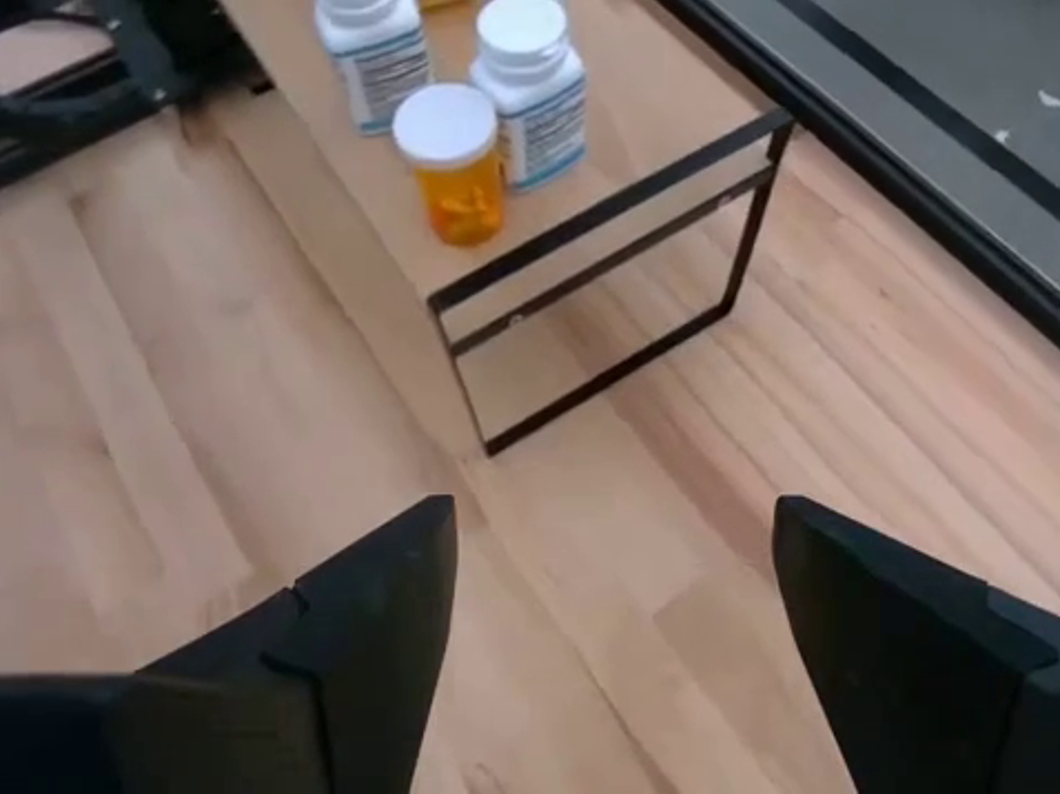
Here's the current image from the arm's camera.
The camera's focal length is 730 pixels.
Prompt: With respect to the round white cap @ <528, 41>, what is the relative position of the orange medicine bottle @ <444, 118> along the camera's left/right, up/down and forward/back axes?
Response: Left: 3.7 cm, then down: 3.1 cm, then forward: 0.6 cm

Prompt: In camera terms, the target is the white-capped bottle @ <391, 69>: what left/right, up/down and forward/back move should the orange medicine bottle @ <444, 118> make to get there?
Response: Left: 3.6 cm, then up: 4.6 cm, then forward: 5.4 cm

